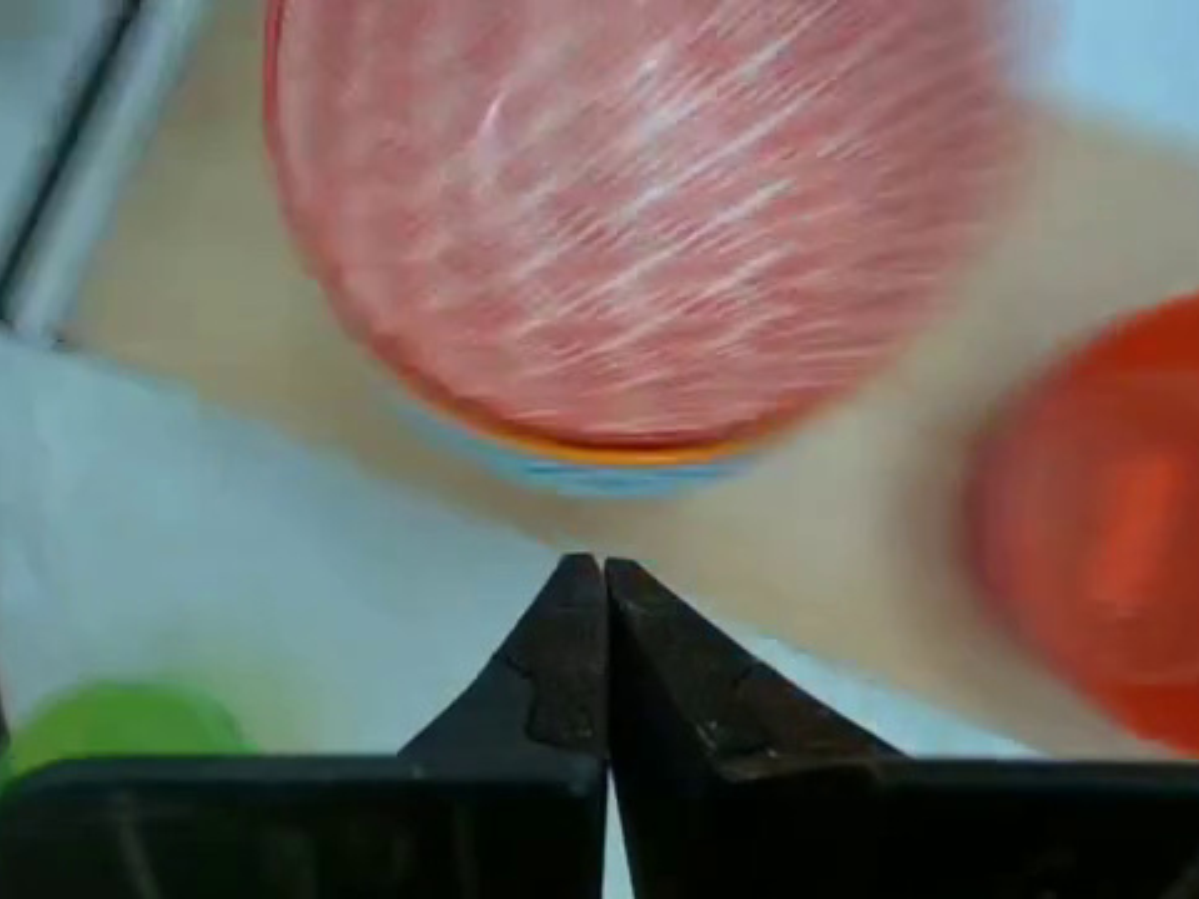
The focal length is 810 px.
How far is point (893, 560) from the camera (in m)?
0.26
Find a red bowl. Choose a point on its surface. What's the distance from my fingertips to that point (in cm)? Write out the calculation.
Where the fingertips would meet: at (600, 591), depth ~ 10.9 cm
Red bowl: at (1142, 535), depth ~ 24.2 cm
Forward = object depth - fingertip depth = 24.2 - 10.9 = 13.3 cm
Right of the fingertips ~ 17.7 cm
Down from the fingertips ~ 0.6 cm
Straight-line distance = sqrt(forward**2 + right**2 + down**2) = sqrt(13.3**2 + 17.7**2 + 0.6**2) = 22.1 cm
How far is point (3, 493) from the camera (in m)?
0.41
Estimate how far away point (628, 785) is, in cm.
8.4
